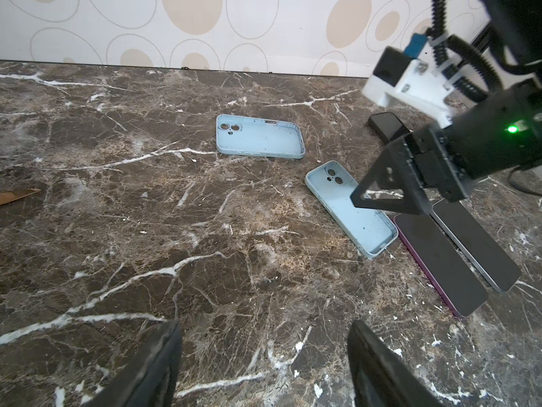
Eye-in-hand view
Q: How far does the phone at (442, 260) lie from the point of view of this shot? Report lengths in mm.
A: about 340 mm
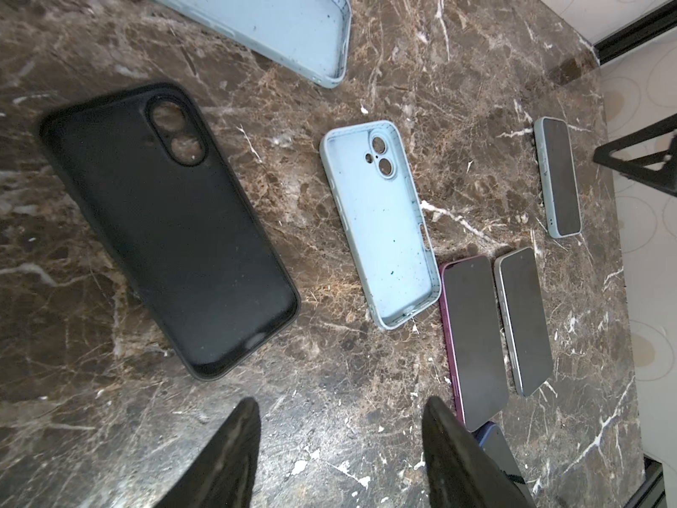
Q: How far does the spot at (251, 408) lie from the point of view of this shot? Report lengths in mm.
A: about 89 mm
